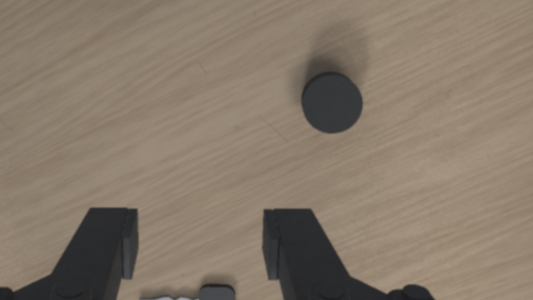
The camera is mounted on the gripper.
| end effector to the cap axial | 11 cm |
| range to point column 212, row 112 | 27 cm |
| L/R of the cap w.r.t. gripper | right |
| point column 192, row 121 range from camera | 27 cm |
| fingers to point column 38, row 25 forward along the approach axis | 14 cm |
